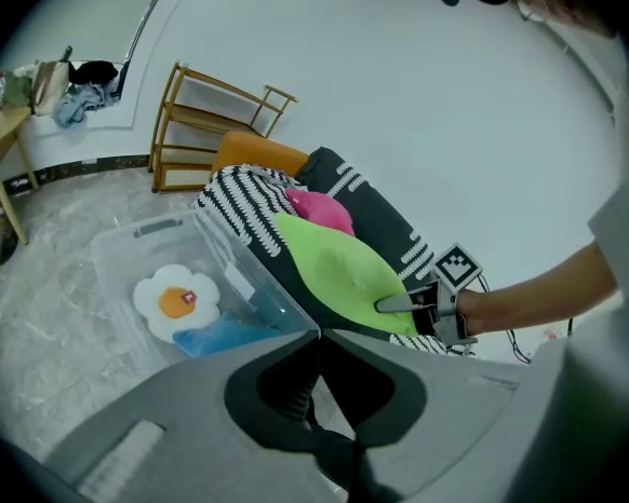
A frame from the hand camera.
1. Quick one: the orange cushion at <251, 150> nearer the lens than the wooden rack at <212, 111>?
Yes.
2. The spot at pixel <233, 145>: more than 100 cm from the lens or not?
No.
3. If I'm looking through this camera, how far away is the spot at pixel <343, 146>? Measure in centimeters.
96.7
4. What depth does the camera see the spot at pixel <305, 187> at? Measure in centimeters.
102.2
